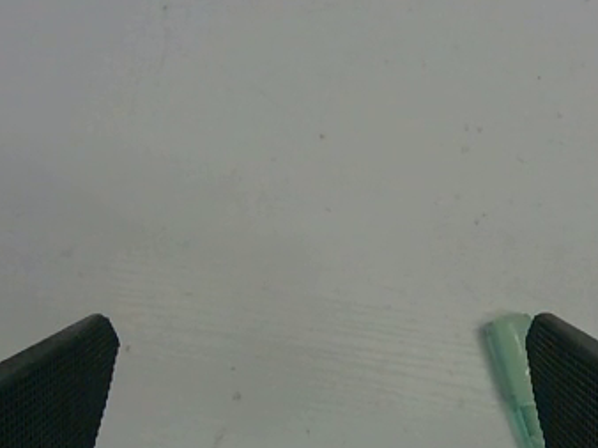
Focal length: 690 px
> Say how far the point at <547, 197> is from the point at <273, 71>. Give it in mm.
It's about 179 mm.
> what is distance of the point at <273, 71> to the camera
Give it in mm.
Approximately 416 mm.
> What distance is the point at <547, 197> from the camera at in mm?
I'd say 398 mm.
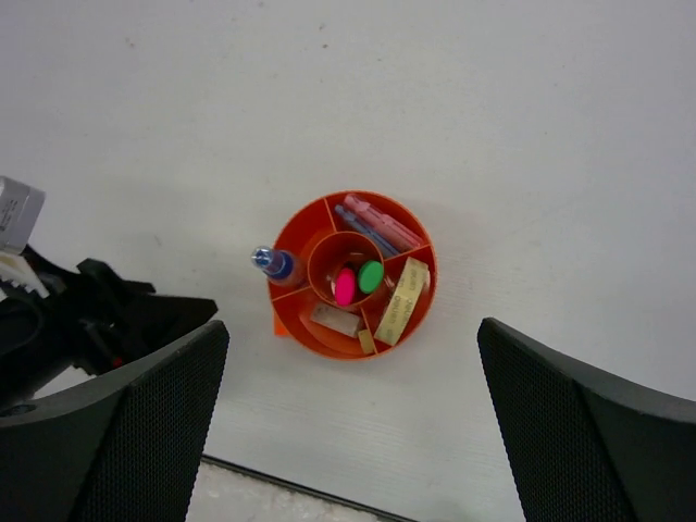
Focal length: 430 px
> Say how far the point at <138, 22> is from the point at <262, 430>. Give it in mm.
It's about 540 mm.
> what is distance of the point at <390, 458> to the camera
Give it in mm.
Approximately 428 mm.
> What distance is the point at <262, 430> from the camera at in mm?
I'd say 448 mm.
